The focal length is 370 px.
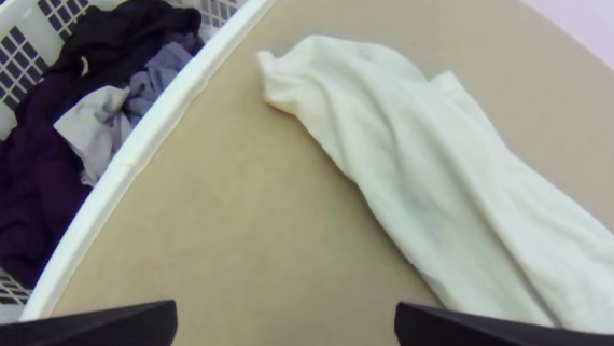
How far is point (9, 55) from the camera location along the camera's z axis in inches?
16.61

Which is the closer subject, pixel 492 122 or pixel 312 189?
pixel 312 189

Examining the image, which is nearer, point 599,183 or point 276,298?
point 276,298

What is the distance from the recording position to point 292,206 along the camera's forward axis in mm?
281

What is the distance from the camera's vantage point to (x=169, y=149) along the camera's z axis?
0.958 feet

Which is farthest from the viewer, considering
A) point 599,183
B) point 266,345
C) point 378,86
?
point 599,183

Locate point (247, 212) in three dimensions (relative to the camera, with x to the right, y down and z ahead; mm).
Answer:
(-45, 30, 276)

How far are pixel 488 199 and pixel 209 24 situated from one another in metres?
0.490

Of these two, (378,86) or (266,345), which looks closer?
(266,345)

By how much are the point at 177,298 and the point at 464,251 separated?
0.215 m

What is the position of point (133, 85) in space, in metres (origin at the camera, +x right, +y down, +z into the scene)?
(-0.222, -0.118, 0.436)

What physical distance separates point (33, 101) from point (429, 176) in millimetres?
505

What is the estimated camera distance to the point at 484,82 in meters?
0.350

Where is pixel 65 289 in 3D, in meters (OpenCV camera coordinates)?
(-0.191, 0.087, 0.238)

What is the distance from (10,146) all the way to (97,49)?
20.3cm

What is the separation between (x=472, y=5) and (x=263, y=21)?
26.0 cm

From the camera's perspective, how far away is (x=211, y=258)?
0.260m

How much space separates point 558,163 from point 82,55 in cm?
57.9

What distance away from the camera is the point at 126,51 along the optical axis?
43.7 centimetres

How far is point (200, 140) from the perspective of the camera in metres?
0.297

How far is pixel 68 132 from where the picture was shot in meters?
0.385

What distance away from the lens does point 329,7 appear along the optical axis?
0.371 meters

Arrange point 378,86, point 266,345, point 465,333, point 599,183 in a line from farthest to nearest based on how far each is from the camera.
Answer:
point 599,183
point 378,86
point 266,345
point 465,333
